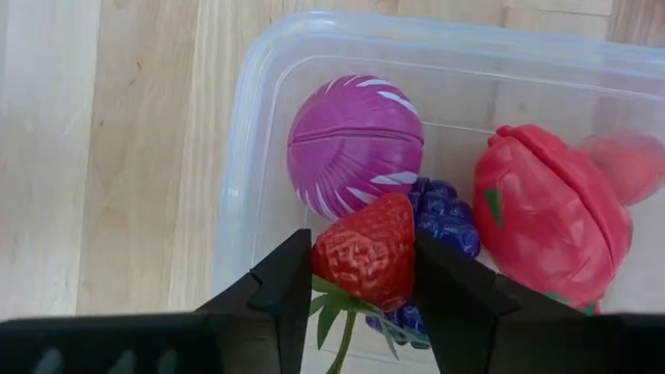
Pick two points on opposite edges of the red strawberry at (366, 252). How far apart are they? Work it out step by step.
Physical size ≈ 2.8 cm
Opposite edges: (313, 252), (414, 252)
Size in pixels = 414 - 313 = 101 px
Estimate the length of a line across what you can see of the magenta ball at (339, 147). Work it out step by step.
Physical size ≈ 4.9 cm
Opposite edges: (287, 167), (418, 118)
Size in pixels = √((418 - 287)² + (167 - 118)²) = 140 px
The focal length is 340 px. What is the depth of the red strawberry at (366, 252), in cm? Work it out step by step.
Depth = focal length · physical size / size in pixels = 340 · 2.8 / 101 = 9.4 cm
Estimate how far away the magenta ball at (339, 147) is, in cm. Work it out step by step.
Depth = focal length · physical size / size in pixels = 340 · 4.9 / 140 = 11.9 cm
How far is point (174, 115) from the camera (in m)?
0.161
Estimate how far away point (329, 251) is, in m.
0.091
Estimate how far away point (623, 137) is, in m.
0.123
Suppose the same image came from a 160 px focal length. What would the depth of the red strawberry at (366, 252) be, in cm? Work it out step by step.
Depth = focal length · physical size / size in pixels = 160 · 2.8 / 101 = 4.4 cm
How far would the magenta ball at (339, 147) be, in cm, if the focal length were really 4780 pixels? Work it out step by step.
Depth = focal length · physical size / size in pixels = 4780 · 4.9 / 140 = 167.3 cm
